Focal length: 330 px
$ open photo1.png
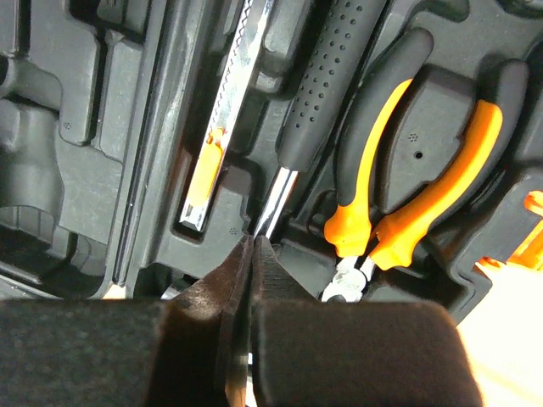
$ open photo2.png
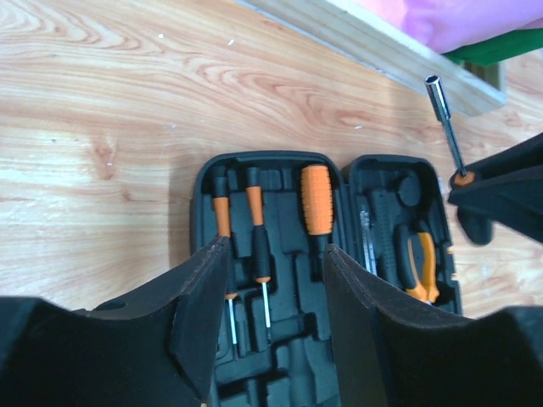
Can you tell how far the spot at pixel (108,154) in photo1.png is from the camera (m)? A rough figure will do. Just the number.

0.15

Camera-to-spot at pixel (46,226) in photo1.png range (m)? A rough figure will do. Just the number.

0.19

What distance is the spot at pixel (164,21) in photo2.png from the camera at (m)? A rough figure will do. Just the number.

0.28

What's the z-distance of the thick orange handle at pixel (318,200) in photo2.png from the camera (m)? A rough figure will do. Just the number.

0.29

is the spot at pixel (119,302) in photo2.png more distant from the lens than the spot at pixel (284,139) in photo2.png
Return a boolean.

false

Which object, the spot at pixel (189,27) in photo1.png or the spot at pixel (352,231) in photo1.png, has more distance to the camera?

spot at pixel (352,231) in photo1.png

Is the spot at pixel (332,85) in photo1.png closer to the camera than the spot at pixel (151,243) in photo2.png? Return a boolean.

true

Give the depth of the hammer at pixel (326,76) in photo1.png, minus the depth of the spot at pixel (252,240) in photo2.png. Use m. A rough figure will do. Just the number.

-0.14

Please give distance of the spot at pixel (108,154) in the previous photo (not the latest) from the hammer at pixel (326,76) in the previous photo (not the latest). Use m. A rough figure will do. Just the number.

0.10

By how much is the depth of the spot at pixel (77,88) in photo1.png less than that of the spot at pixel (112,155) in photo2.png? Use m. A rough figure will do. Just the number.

0.11

